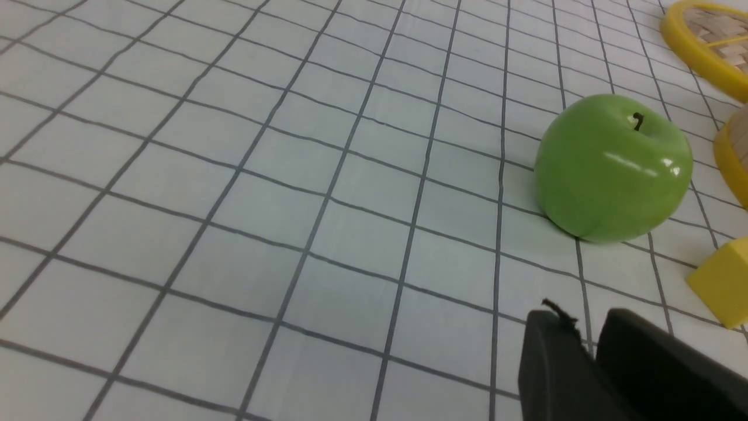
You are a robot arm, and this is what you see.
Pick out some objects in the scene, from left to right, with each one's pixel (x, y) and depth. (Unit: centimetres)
- green apple: [609, 168], 27.1 cm
- yellow round object: [699, 54], 52.1 cm
- yellow round object: [719, 142], 42.7 cm
- yellow block: [721, 282], 29.3 cm

